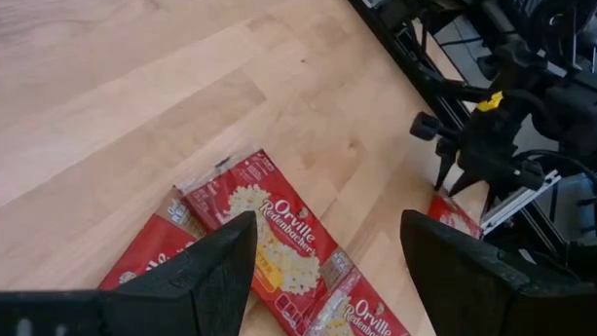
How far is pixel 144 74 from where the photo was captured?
0.984 ft

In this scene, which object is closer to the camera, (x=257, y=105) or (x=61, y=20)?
(x=61, y=20)

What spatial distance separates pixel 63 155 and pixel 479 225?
56.9cm

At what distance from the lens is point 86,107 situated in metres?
0.26

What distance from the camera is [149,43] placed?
0.31 meters

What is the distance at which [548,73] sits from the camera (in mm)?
336

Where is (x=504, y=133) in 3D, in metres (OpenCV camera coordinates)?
(0.250, -0.041, 0.375)

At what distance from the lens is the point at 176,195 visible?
26.9 cm

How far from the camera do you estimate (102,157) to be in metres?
0.26

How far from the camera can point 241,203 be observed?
28.6 centimetres

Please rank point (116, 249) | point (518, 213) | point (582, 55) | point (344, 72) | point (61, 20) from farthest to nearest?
point (518, 213), point (344, 72), point (582, 55), point (61, 20), point (116, 249)

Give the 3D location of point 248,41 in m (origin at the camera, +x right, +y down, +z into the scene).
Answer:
(-0.060, -0.153, 0.384)

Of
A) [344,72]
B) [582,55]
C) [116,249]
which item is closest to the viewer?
[116,249]

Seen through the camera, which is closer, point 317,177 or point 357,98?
point 317,177

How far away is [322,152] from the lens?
387 mm

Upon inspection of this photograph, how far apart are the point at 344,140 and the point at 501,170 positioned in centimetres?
18.9

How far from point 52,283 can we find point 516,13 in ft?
2.30

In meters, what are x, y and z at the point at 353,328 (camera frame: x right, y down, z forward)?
(0.055, 0.161, 0.311)

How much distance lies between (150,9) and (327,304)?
13.67 inches

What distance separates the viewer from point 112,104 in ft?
0.90

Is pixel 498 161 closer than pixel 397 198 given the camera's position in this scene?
Yes

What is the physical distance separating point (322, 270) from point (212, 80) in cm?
22.7

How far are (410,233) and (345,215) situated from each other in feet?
0.91
